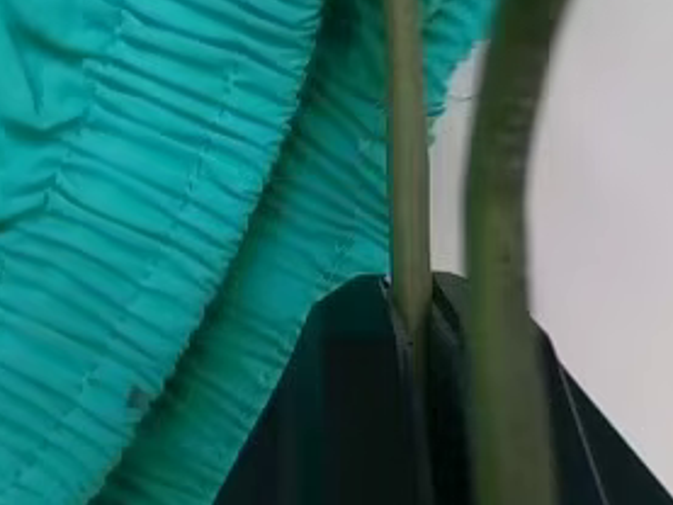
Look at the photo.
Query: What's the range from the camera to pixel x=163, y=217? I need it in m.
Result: 0.09m
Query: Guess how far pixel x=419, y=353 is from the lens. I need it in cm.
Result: 8cm
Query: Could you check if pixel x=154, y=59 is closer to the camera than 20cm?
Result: yes
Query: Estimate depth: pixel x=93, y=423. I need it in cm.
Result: 9cm
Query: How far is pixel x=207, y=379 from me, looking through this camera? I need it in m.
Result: 0.10m
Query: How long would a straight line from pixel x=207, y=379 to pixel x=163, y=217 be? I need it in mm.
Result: 18mm
